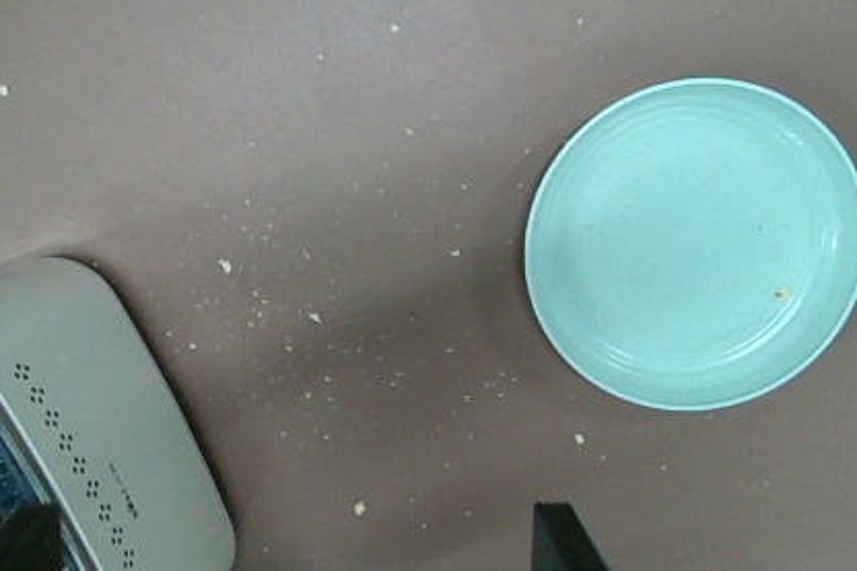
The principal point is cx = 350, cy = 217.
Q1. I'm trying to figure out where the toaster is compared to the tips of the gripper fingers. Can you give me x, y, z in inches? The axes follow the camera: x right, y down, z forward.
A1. (-5.6, 0.6, 7.5)

